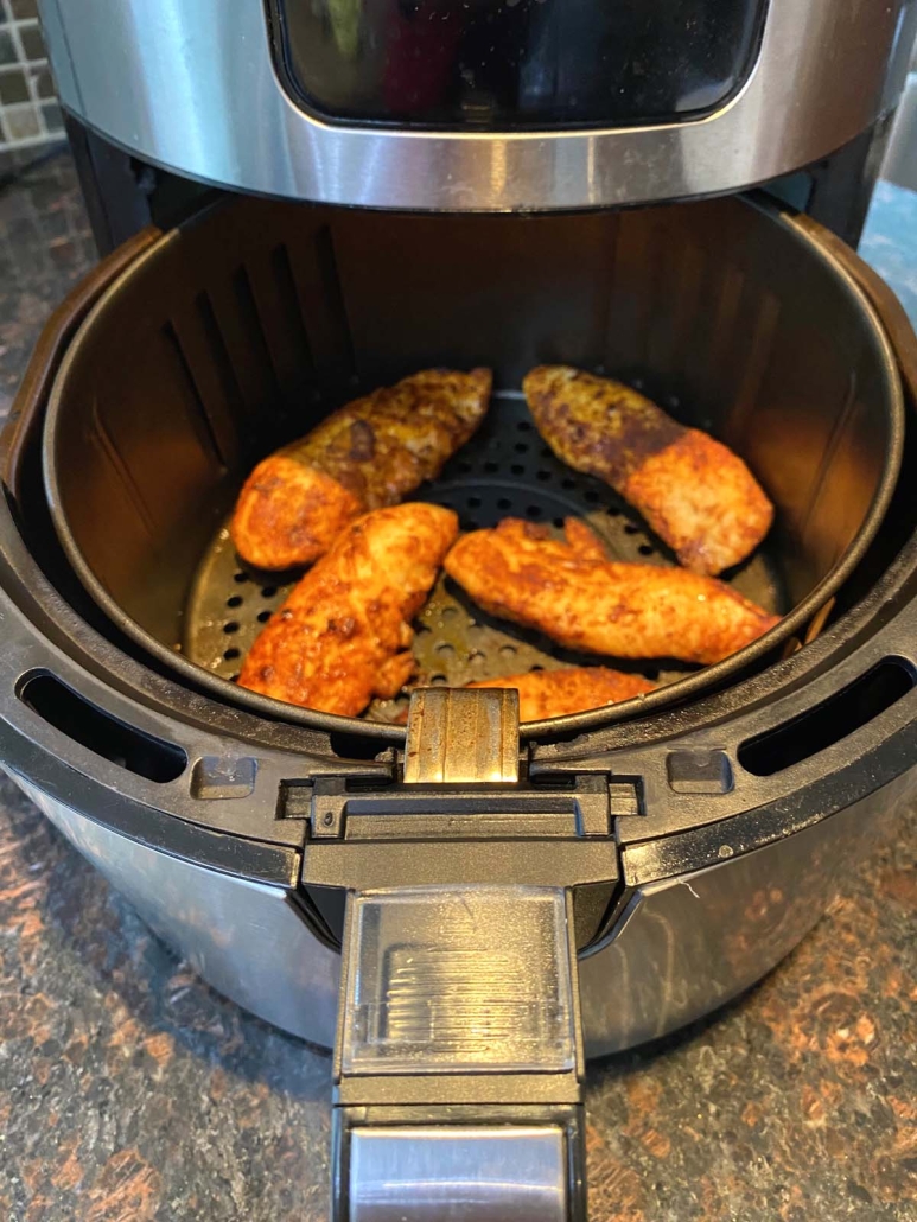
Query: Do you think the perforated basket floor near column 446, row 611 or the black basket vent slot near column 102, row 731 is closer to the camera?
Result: the black basket vent slot
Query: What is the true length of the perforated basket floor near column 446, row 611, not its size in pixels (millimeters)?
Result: roughly 189 mm
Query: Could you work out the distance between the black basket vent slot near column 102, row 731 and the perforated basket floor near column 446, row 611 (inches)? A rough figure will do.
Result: roughly 6 in
